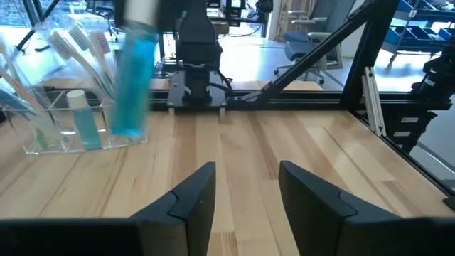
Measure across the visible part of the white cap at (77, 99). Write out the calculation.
Physical size ≈ 2.7 cm
Endpoints: (75, 90), (79, 108)
Size in the image = √((79 - 75)² + (108 - 90)²) = 18 px
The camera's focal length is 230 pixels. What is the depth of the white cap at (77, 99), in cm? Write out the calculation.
Depth = focal length × physical size / size in the image = 230 × 2.7 / 18 = 34.5 cm
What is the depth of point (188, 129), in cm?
44.4
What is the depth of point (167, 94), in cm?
53.1
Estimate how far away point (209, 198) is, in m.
0.085
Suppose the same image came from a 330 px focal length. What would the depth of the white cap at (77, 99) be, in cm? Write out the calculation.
Depth = focal length × physical size / size in the image = 330 × 2.7 / 18 = 49.5 cm
